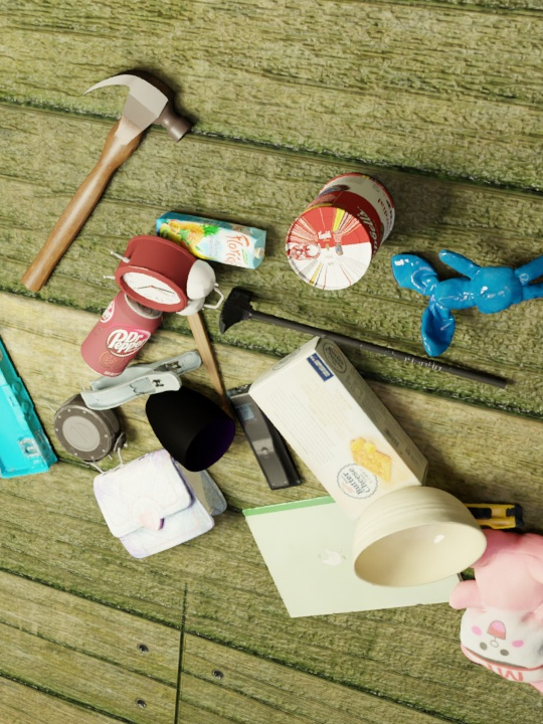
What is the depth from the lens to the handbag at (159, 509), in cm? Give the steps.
Edges: (107, 526), (214, 480)
True span across the view ≈ 15.7 cm
Span in the image = sqrt((214 - 107)^2 + (526 - 480)^2) = 116 px
Focal length ≈ 920 px
Distance = focal length * true span / span in the image = 920 * 15.7 / 116 = 124.5 cm
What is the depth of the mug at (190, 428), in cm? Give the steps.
Edges: (151, 395), (217, 461)
True span across the view ≈ 11.8 cm
Span in the image = sqrt((217 - 151)^2 + (461 - 395)^2) = 93 px
Distance = focal length * true span / span in the image = 920 * 11.8 / 93 = 116.7 cm
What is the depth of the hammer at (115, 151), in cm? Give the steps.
Edges: (181, 116), (23, 285)
True span across the view ≈ 27.2 cm
Span in the image = sqrt((181 - 23)^2 + (285 - 116)^2) = 231 px
Distance = focal length * true span / span in the image = 920 * 27.2 / 231 = 108.3 cm
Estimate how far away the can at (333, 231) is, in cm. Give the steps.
Edges: (372, 177), (306, 282)
True span across the view ≈ 12.7 cm
Span in the image = sqrt((372 - 306)^2 + (282 - 177)^2) = 124 px
Distance = focal length * true span / span in the image = 920 * 12.7 / 124 = 94.2 cm
